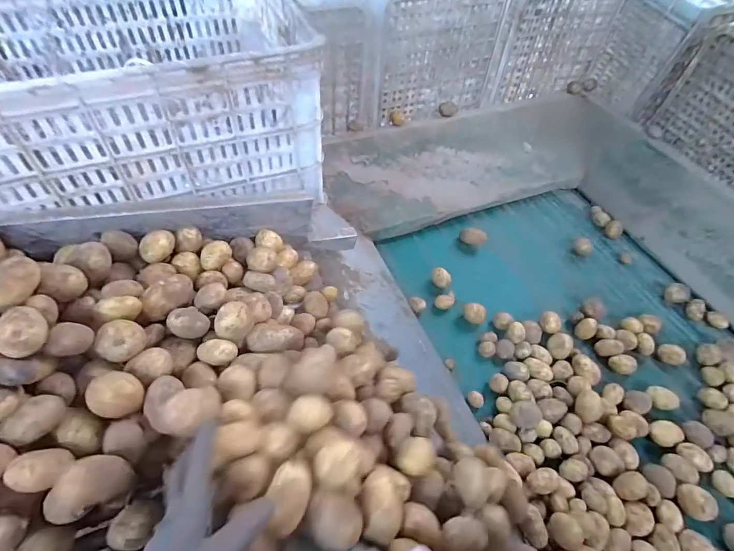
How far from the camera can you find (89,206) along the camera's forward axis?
0.540 metres

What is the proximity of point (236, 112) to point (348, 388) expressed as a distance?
0.398 meters

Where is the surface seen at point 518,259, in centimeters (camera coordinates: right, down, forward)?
(40.0, -4.2, 103.7)

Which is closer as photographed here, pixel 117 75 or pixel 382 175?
pixel 117 75

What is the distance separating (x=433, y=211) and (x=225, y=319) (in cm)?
70.0

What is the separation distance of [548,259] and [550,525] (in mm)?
628

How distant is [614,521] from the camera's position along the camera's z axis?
1.986ft

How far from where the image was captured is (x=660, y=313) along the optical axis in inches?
34.61

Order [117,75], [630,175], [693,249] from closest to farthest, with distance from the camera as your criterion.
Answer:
[117,75]
[693,249]
[630,175]

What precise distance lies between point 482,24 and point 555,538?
104.8 cm

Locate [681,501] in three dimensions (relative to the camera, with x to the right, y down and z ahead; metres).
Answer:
(0.503, 0.362, 0.630)

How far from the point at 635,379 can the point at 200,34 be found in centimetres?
106.1

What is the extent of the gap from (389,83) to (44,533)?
0.994 metres

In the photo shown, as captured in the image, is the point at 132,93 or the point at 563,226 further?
the point at 563,226

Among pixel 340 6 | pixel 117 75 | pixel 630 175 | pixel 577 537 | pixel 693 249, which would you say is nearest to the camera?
pixel 117 75

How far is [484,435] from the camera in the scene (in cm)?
68.6

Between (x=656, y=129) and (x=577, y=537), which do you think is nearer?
(x=577, y=537)

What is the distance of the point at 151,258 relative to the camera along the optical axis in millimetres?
534

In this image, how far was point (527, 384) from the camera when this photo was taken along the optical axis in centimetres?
73.5

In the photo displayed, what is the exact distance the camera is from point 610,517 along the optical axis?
1.986 ft

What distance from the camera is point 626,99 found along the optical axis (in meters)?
1.106

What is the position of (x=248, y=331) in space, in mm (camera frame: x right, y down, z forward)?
(-150, 71, 497)

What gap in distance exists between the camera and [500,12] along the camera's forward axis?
93.9 centimetres
